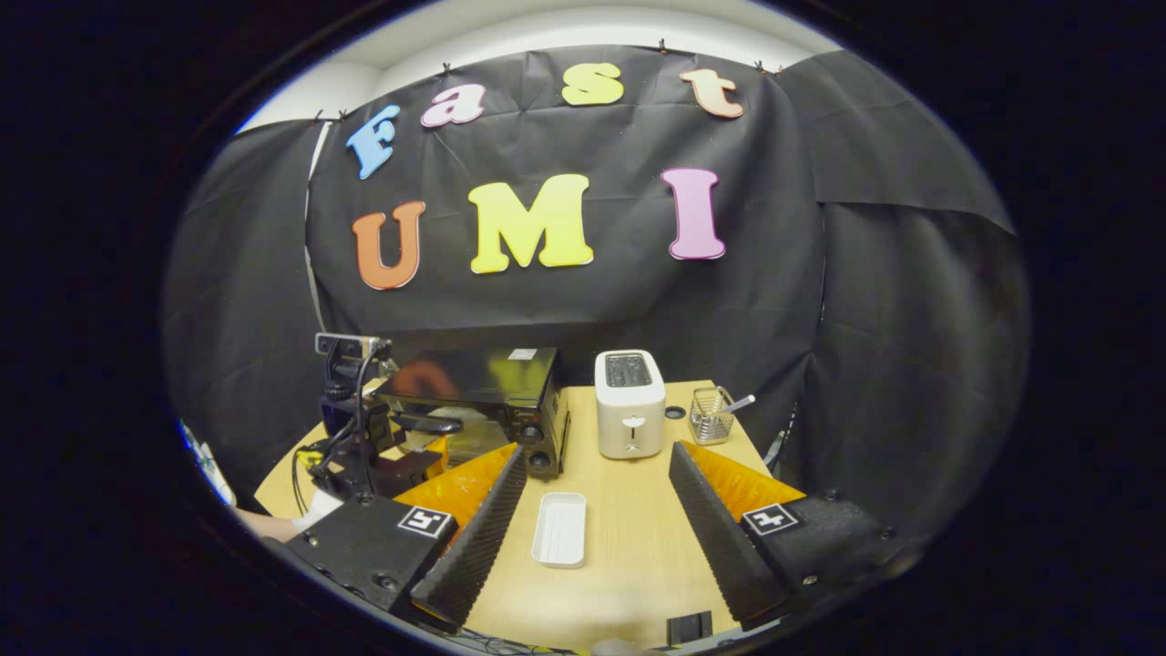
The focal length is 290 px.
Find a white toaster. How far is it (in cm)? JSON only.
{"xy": [629, 384], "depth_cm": 48.6}
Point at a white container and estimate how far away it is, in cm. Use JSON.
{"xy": [557, 549], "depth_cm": 29.8}
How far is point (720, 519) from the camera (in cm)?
7.1
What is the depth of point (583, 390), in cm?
74.4
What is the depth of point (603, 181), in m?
0.685
